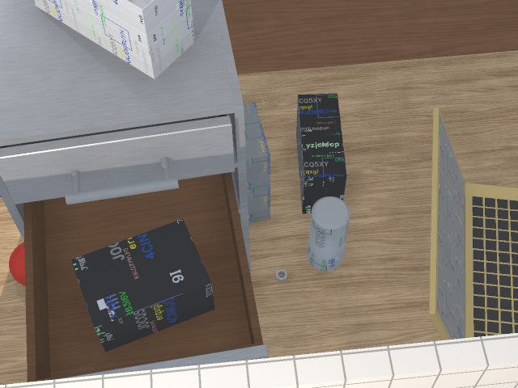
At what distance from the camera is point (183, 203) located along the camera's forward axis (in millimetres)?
940

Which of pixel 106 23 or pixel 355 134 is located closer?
pixel 106 23

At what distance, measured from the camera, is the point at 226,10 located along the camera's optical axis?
2749 mm

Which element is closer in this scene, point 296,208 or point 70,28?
point 70,28

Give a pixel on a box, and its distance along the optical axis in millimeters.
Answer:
(144, 284), 813 millimeters

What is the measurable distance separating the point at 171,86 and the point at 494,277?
0.631m

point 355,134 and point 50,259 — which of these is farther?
point 355,134

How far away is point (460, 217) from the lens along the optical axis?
1.206 m

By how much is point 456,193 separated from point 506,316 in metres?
0.189

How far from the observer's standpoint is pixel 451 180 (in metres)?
1.169

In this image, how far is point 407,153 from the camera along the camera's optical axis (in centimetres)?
133.2

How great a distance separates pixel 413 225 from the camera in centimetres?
126.0

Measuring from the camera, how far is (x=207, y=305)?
0.854m

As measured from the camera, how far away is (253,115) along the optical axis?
3.795ft

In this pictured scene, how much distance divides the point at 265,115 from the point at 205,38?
21.79 inches

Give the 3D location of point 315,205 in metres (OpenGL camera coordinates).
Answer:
(0.077, -0.016, -1.125)

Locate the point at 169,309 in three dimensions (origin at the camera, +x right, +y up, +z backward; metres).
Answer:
(-0.090, -0.116, -0.824)

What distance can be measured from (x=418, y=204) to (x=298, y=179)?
0.635ft
